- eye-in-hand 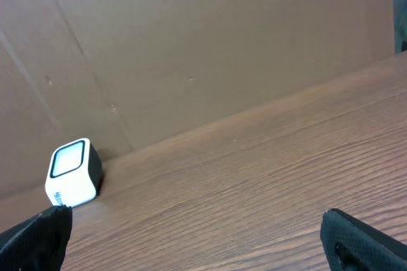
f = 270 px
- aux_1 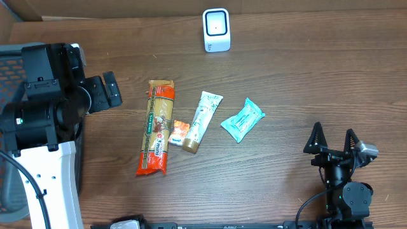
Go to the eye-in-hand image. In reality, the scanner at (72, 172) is 5 inches wide.
